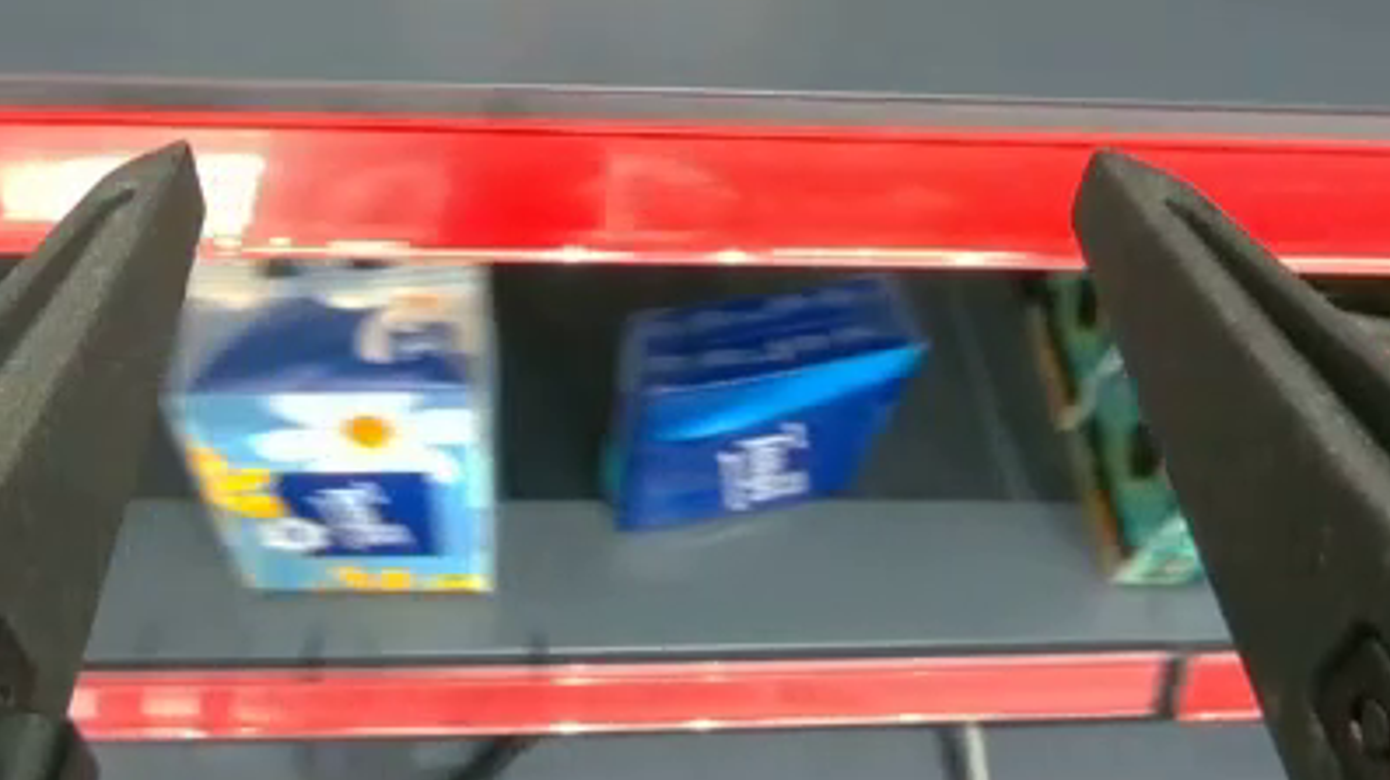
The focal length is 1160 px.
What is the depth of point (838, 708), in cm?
66.1
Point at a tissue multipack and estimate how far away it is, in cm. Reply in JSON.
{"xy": [765, 379], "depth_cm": 57.8}
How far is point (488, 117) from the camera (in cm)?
31.5
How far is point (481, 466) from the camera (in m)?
0.553
